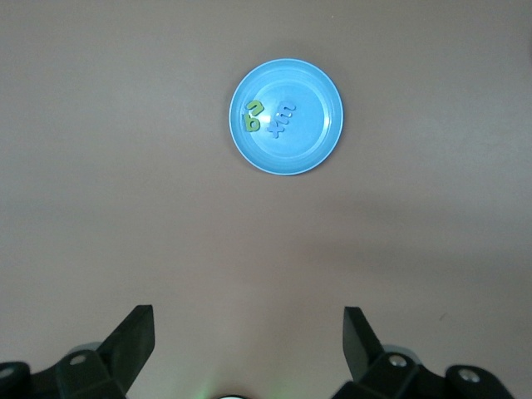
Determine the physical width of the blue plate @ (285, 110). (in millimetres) 200
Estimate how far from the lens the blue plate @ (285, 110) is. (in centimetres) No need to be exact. 58
